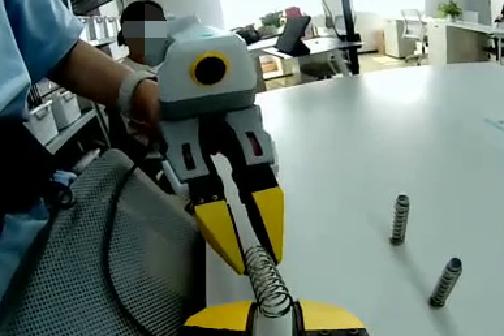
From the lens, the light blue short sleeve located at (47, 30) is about 22.9 cm away.
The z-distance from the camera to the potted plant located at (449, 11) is 274.9 cm.
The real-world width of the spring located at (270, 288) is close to 1.6 cm.
